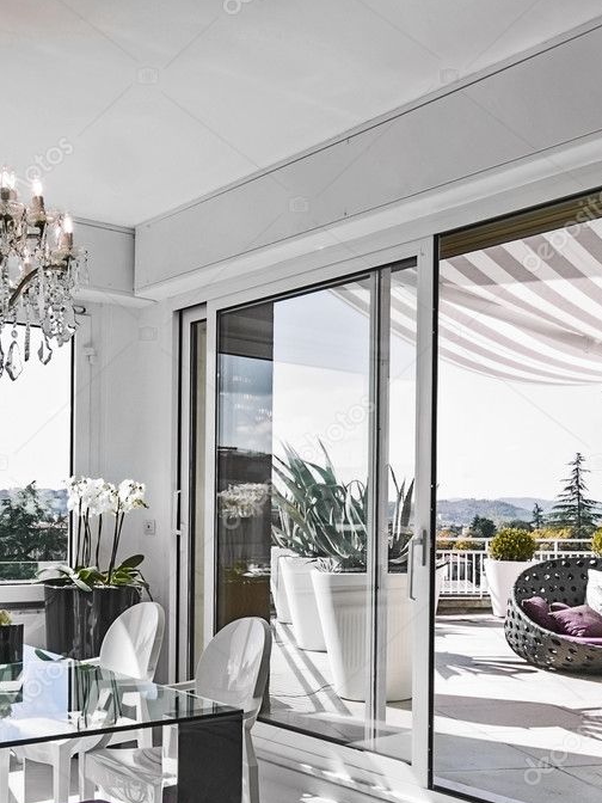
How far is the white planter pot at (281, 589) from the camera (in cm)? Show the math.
Edges: (281, 548), (281, 622)
Physical size ≈ 36.9 cm
Size in the image = 622 - 548 = 74 px
Focal length ≈ 940 px
Distance = focal length · physical size / size in the image = 940 · 36.9 / 74 = 468.7 cm
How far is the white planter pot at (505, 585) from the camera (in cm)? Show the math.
Edges: (526, 561), (497, 619)
Physical size ≈ 24.6 cm
Size in the image = √((526 - 497)² + (619 - 561)²) = 65 px
Distance = focal length · physical size / size in the image = 940 · 24.6 / 65 = 355.8 cm
